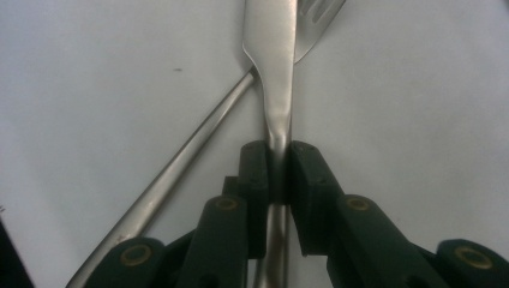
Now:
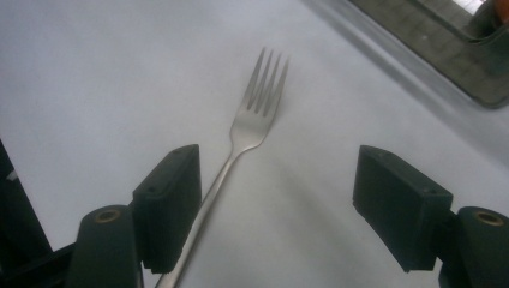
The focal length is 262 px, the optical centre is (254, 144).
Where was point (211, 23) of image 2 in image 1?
out of view
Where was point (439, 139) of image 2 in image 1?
out of view
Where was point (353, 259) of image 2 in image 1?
hidden
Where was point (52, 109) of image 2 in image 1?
out of view
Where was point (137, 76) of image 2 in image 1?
out of view
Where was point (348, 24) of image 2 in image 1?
out of view
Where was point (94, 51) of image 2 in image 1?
out of view
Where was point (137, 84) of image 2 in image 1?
out of view
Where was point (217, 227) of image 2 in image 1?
[214, 168]
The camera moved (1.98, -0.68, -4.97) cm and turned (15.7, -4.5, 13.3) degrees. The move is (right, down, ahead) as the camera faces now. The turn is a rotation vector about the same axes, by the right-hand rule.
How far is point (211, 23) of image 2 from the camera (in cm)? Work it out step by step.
Match in image 1: out of view, so can't triangulate
Estimated depth ≈ 19.7 cm
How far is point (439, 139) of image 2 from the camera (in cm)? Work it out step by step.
Match in image 1: out of view, so can't triangulate
Estimated depth ≈ 15.5 cm
